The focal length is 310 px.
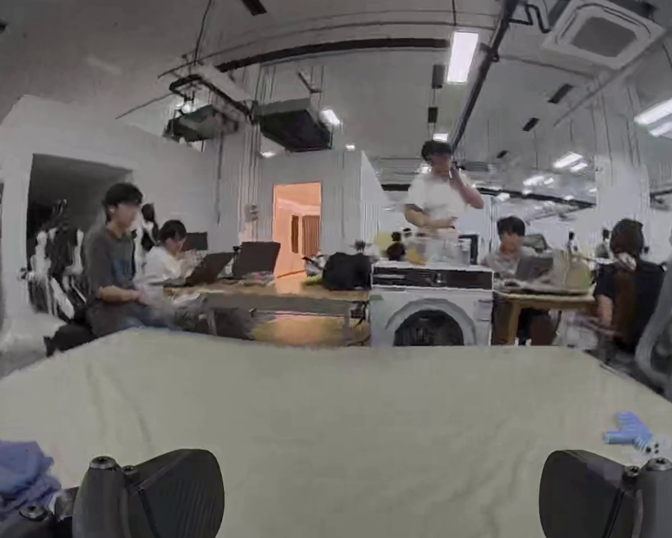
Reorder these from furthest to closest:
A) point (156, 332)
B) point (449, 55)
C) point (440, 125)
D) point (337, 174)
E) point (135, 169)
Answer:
1. point (440, 125)
2. point (337, 174)
3. point (135, 169)
4. point (449, 55)
5. point (156, 332)

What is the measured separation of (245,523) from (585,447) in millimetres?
594

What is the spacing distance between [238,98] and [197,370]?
4.908 metres

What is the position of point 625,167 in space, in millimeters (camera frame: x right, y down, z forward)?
(5700, -2352, 4099)

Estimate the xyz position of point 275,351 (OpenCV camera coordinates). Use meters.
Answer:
(-0.221, 0.289, 1.066)

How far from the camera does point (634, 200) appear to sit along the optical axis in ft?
13.269

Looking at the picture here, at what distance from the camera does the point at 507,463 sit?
38.3 cm

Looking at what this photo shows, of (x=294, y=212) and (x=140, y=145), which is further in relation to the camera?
(x=294, y=212)

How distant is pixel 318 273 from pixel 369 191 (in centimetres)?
585.7

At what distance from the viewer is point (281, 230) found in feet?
22.161

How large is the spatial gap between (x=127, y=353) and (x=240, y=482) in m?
0.819

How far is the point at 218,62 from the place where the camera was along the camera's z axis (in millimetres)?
4313

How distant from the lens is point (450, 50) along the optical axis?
2.965m

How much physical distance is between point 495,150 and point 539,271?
308.76 inches

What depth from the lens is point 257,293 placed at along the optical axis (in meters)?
1.310

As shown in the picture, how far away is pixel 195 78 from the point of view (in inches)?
153.53

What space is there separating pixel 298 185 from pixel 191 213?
2.352m

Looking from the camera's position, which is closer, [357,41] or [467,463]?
[467,463]

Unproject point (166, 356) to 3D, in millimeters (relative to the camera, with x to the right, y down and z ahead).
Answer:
(-599, 281, 940)

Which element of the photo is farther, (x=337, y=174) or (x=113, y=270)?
(x=337, y=174)

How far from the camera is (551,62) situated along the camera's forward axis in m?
4.385

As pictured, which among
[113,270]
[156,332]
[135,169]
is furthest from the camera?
[135,169]

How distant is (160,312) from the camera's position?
168.2 centimetres
